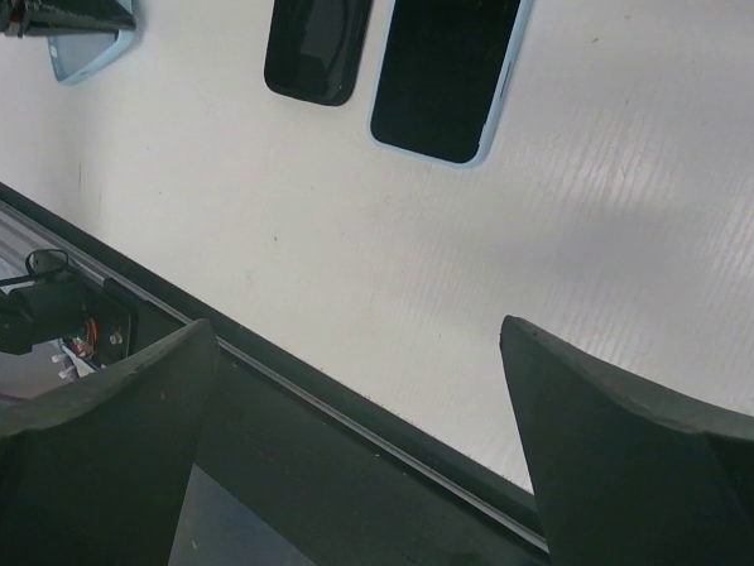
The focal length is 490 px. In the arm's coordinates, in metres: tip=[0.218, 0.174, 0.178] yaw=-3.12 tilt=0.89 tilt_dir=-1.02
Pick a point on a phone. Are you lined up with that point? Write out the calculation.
Phone: pixel (460, 10)
Spot straight below the gripper: (513, 263)
Gap right in the image ≈ -0.031 m
Gap up in the image ≈ 0.142 m
Image right, in the arm's axes = (cos(yaw), sin(yaw)) = (cos(-3.12), sin(-3.12)) = (-1.000, -0.022)
Image up, in the arm's axes = (-sin(yaw), cos(yaw)) = (0.022, -1.000)
Move = gap right × image right + gap up × image up = -0.031 × (-1.000, -0.022) + 0.142 × (0.022, -1.000) = (0.034, -0.141) m
Goal = tip + move = (0.218, 0.174) + (0.034, -0.141) = (0.252, 0.033) m
Distance to move = √(0.034² + (-0.141)²) = 0.145 m
Lined up (within 0.02 m)? 0.145 ≥ 0.02, so no
